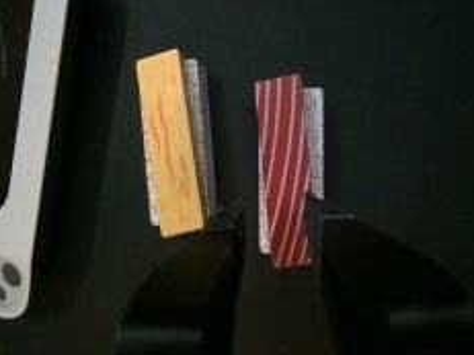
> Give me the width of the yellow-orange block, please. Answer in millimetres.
24 mm.
